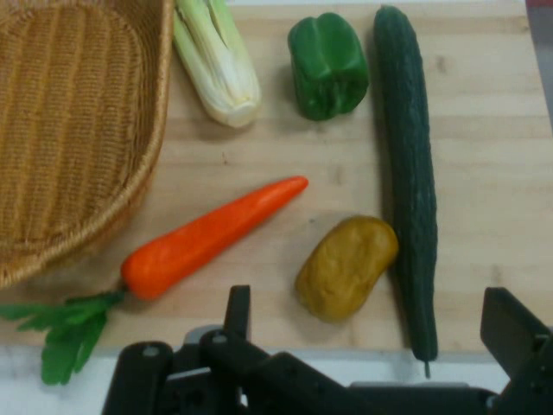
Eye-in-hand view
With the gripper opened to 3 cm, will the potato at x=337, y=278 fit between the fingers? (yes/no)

no

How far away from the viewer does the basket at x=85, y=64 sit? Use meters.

0.526 m from the camera.

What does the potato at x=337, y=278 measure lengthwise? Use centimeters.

Estimated 8.9 cm.

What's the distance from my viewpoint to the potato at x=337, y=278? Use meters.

Estimated at 0.384 m.

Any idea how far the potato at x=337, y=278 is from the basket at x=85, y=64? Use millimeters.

Approximately 338 mm.

